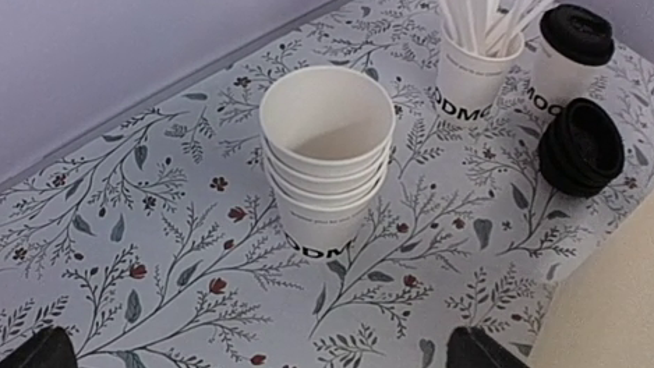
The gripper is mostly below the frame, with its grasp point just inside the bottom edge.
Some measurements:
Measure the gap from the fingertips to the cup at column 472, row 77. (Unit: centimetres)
Approx. 40.3 cm.
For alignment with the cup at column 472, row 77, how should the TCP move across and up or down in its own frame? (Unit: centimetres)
Right: 20.5 cm; down: 6.0 cm.
